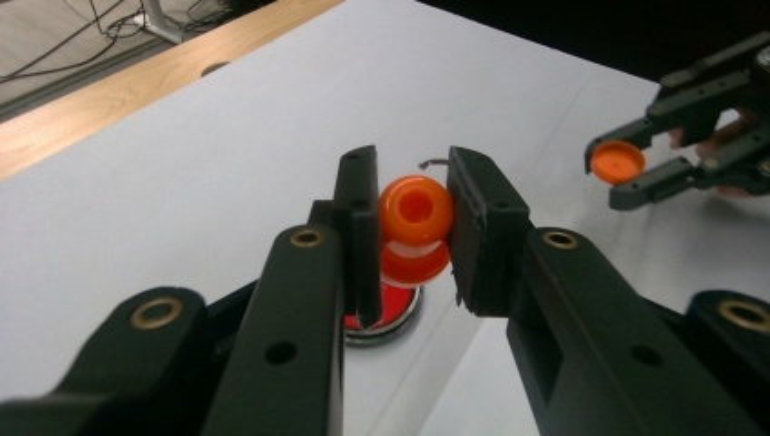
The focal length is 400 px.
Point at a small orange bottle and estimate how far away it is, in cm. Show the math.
Position in the image: (414, 200)
Opposite edges: (416, 177), (416, 286)
Apparent span = 286 - 177 = 109 px
Actual span ≈ 2.9 cm
Depth = focal length × actual span / apparent span = 400 × 2.9 / 109 = 10.6 cm
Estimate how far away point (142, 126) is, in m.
0.31
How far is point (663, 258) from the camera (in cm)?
26.9
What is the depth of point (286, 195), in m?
0.28
